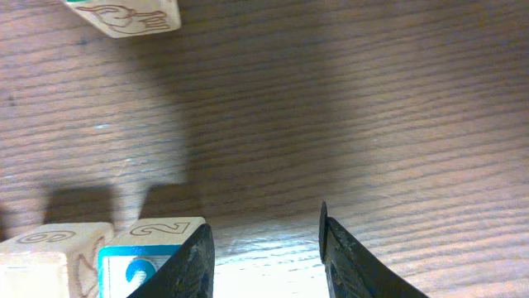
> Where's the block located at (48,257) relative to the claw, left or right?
Left
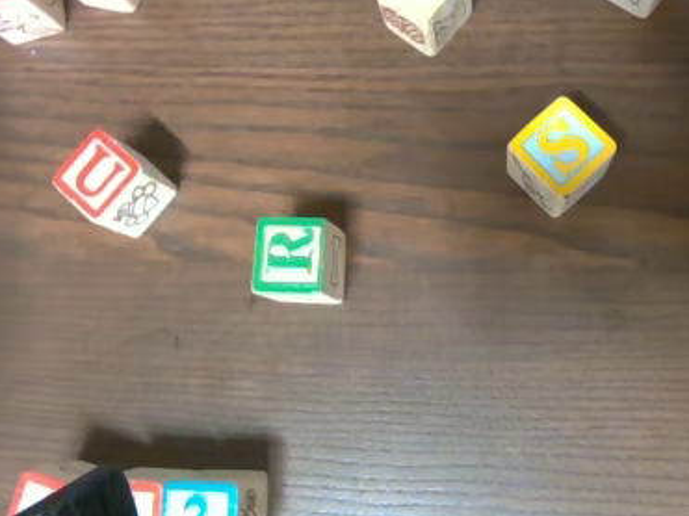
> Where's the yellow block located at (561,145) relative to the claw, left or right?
Right
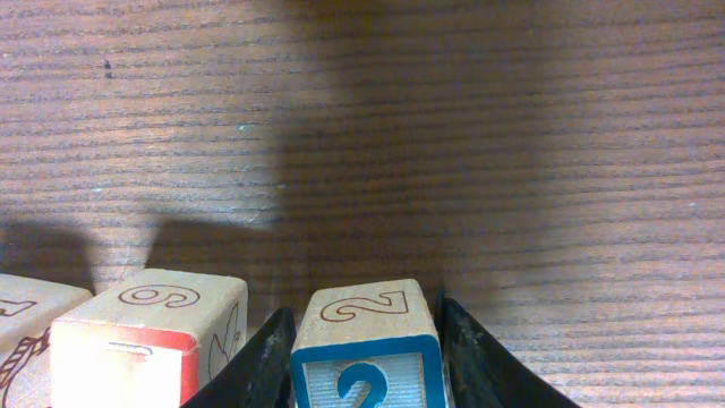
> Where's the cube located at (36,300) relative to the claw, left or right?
Left
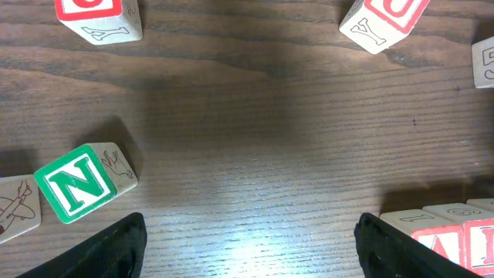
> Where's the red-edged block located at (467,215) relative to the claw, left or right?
Right
